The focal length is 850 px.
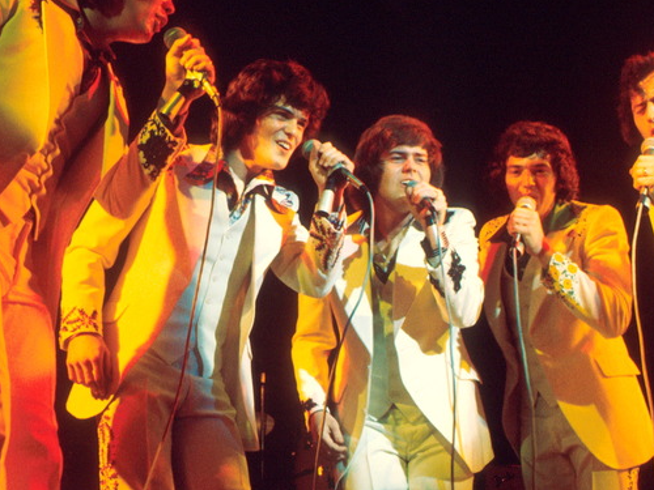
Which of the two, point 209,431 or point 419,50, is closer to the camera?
point 209,431

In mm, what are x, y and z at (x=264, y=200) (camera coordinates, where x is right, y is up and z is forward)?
(-221, 159, 3056)

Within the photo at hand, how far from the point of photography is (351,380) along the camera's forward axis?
2.97 m

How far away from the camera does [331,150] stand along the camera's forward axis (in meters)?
3.00

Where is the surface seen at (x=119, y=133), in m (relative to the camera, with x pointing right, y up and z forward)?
(-0.66, 0.35, 2.73)

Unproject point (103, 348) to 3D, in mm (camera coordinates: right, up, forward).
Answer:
(-666, -309, 2583)

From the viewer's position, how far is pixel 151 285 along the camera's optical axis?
107 inches

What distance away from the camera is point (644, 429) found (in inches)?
115

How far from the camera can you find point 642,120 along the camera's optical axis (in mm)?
3306

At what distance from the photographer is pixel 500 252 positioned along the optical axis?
3.36 metres

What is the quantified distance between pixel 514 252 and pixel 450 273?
24 centimetres

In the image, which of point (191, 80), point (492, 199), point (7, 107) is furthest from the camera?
point (492, 199)

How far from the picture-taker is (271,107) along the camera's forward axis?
3.18 metres

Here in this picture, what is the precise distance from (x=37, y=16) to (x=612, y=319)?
6.85 ft

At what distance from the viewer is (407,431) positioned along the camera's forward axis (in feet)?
9.50

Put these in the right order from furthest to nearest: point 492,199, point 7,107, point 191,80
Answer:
point 492,199, point 191,80, point 7,107

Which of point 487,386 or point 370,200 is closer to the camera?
point 370,200

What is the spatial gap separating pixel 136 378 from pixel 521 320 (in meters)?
1.42

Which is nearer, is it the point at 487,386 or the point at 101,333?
the point at 101,333

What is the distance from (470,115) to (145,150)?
173 centimetres

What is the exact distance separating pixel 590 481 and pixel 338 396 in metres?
0.89

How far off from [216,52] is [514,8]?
1.47 meters

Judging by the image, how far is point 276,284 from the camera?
374 cm
